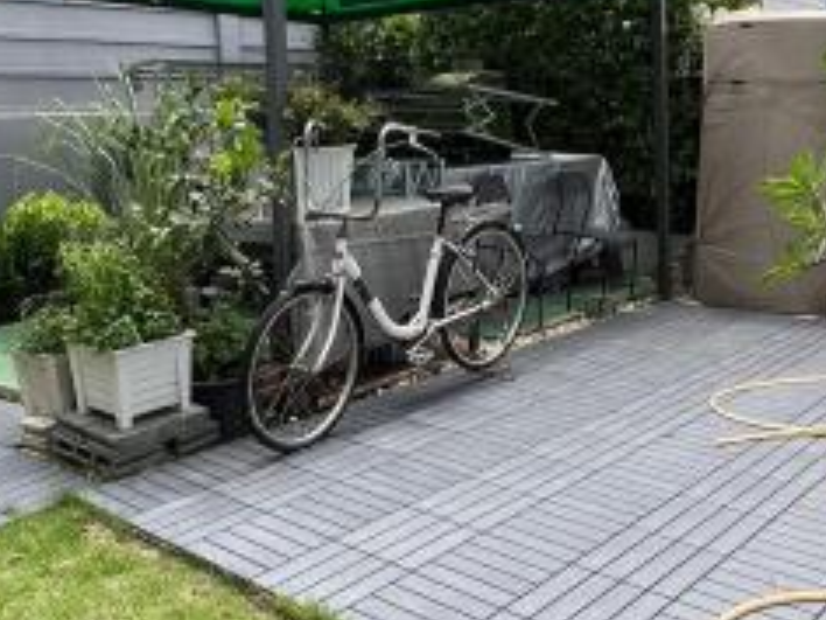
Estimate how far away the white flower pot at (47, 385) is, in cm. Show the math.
Endpoints: (38, 349), (51, 423)
Physical span ≈ 32.5 cm
Span in the image = √((51 − 38)² + (423 − 349)²) = 75 px
Focal length ≈ 1000 px
Depth = focal length × physical span ÷ span in the image = 1000 × 32.5 ÷ 75 = 433.3 cm
